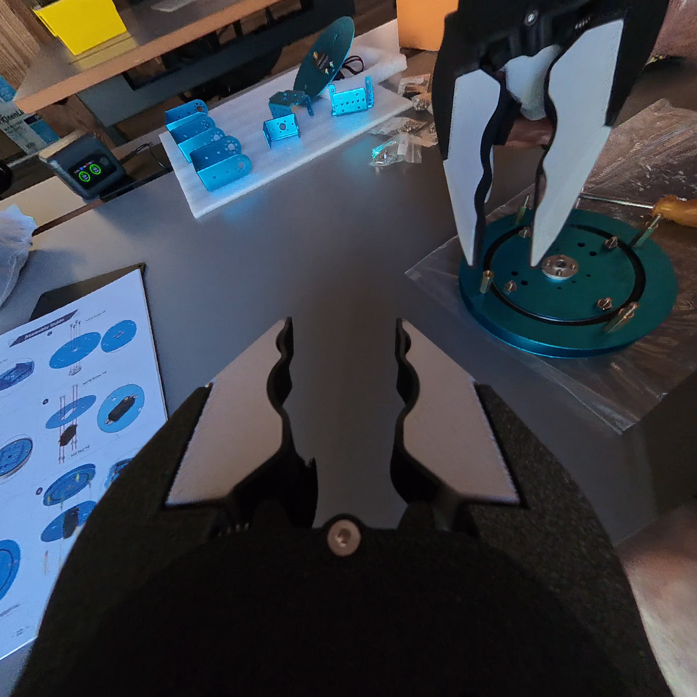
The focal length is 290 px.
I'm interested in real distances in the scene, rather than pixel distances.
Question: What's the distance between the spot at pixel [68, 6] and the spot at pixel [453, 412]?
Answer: The distance is about 155.1 centimetres.

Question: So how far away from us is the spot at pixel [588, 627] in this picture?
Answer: Roughly 4.5 centimetres from the viewpoint.

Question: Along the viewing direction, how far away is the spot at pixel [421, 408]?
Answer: The camera is 8.4 centimetres from the spot at pixel [421, 408].

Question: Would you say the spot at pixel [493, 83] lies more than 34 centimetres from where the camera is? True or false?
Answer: false

